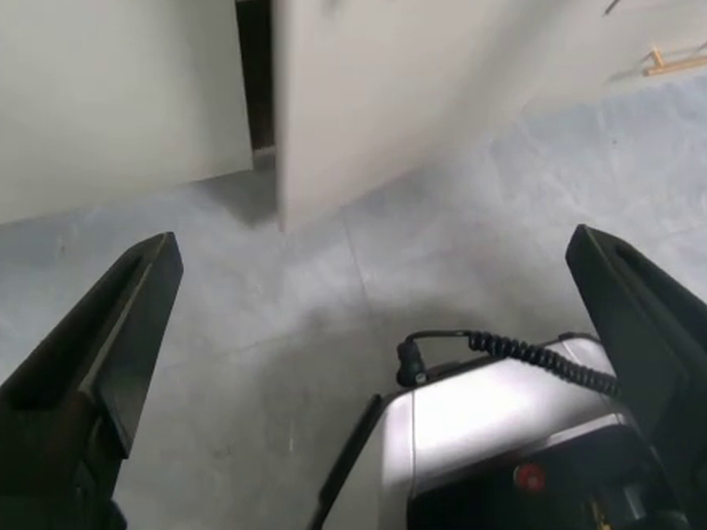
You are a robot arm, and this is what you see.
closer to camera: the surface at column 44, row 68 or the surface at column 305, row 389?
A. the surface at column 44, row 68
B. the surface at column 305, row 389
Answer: A
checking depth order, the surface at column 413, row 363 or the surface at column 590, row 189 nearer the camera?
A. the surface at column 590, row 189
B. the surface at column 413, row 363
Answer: B
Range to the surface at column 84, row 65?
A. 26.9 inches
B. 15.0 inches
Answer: B
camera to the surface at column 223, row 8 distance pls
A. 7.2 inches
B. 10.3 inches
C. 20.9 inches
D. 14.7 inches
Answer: D
